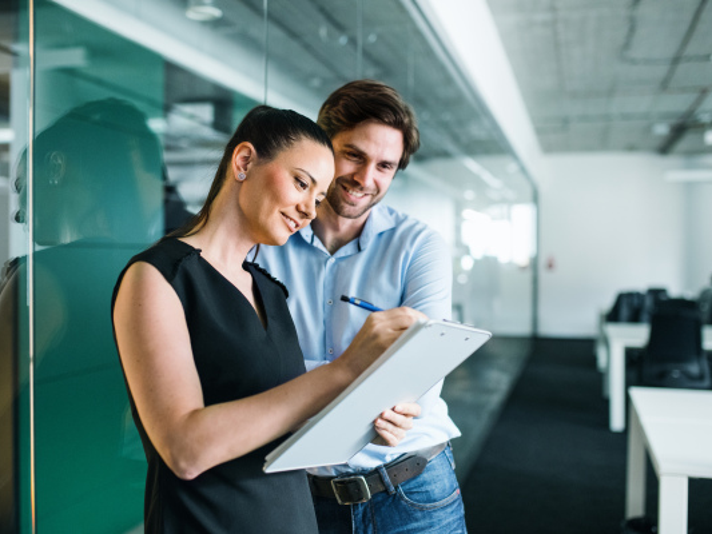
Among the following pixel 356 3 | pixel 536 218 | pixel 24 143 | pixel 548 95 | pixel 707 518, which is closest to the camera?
pixel 24 143

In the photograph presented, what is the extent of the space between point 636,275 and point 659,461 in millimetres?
11436

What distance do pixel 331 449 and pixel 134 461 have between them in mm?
669

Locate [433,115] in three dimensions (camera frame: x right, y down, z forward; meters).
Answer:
(0.49, -0.97, 4.28)

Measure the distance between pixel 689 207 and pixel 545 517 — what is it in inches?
408

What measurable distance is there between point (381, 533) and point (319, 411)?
24.9 inches

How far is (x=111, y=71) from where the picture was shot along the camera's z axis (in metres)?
1.35

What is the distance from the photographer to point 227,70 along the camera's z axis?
1844 millimetres

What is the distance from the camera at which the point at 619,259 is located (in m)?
13.0

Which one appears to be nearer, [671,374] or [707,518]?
[707,518]

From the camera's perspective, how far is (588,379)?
342 inches

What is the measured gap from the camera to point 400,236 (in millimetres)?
1477

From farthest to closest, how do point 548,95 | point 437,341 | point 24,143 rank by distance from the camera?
point 548,95 → point 24,143 → point 437,341

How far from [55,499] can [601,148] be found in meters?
13.1

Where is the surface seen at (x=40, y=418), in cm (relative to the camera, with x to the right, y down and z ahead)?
(-57, 28, 120)

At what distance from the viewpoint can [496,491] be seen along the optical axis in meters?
4.48

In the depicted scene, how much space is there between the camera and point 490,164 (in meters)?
6.85

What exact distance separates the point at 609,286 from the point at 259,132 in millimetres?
13030

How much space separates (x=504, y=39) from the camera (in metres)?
6.54

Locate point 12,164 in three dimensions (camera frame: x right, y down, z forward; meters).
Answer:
(-0.58, -0.17, 1.12)

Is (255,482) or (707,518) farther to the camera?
(707,518)

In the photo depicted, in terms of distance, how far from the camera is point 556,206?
1343 cm

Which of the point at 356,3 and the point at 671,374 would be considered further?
the point at 671,374
